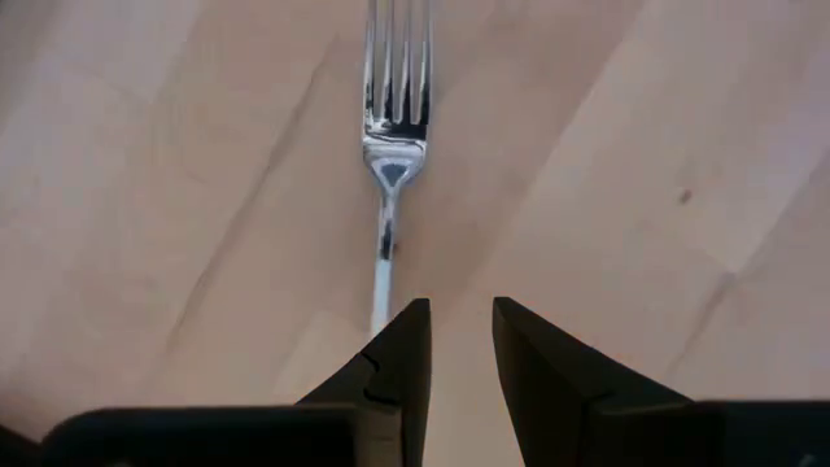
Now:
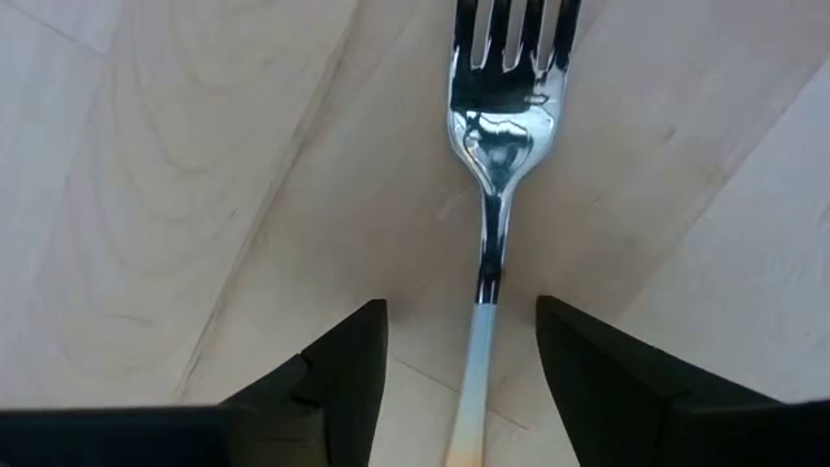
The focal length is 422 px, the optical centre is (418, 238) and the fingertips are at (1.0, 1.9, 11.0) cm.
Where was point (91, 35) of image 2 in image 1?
[144, 93]
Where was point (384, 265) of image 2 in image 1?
[320, 239]
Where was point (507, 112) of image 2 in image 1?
[396, 143]
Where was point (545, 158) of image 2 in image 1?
[420, 172]
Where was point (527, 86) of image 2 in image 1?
[406, 131]
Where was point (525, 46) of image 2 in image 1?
[404, 110]
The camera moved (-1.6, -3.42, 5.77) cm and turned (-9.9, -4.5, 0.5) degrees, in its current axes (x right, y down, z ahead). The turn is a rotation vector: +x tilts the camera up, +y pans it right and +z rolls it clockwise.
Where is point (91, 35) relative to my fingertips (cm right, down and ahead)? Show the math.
In image 1: (144, 93)
Lens distortion: small
With the camera's turn undone = (144, 93) rotated by (9.9, 4.5, -0.5) degrees = (169, 17)
Shift in x = 169 - 91 = 78 px
Pixels from centre = 169 - 418 = -249 px
Depth = (focal length · move right - pixels from centre · move ahead) / shift = (422 · (-1.6) - (-249) · 5.77) / 78 = (-675.2 - (-1436.73)) / 78 = 761.53 / 78 = 9.8 cm
Right of the camera = (x - centre x) · depth / focal length = (91 - 418) · 9.8 / 422 = -7.6 cm
Down from the camera = (y - centre y) · depth / focal length = (35 - 238) · 9.8 / 422 = -4.7 cm
Offset = (right, down, depth) - fingertips = (-7.6, -4.7, 9.8) - (1.0, 1.9, 11.0) = (-8.6, -6.6, -1.2) cm
Between the fingers? no
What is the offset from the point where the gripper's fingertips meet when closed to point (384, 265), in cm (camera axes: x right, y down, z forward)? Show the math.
In image 1: (320, 239)
Lens distortion: small
With the camera's turn undone = (320, 239) rotated by (9.9, 4.5, -0.5) degrees = (353, 167)
Shift in y = 167 - 265 = -98 px
Pixels from centre = 167 - 238 = -71 px
Depth = (focal length · move down - pixels from centre · move ahead) / shift = (422 · (-3.42) - (-71) · 5.77) / (-98) = (-1443.24 - (-409.67)) / (-98) = -1033.57 / (-98) = 10.5 cm
Right of the camera = (x - centre x) · depth / focal length = (384 - 418) · 10.5 / 422 = -0.8 cm
Down from the camera = (y - centre y) · depth / focal length = (265 - 238) · 10.5 / 422 = 0.7 cm
Offset = (right, down, depth) - fingertips = (-0.8, 0.7, 10.5) - (1.0, 1.9, 11.0) = (-1.8, -1.2, -0.5) cm
Between the fingers? maybe
